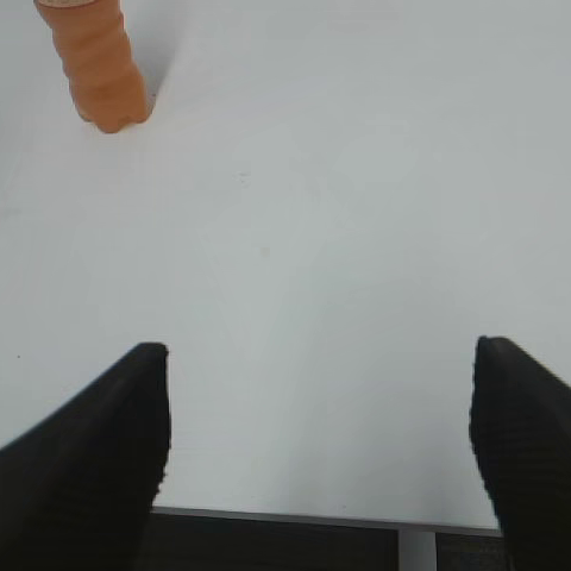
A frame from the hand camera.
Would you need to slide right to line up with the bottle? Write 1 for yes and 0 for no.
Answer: 0
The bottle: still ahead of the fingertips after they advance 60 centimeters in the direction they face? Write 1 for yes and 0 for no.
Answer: 0
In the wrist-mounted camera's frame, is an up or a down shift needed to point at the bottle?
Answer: Up
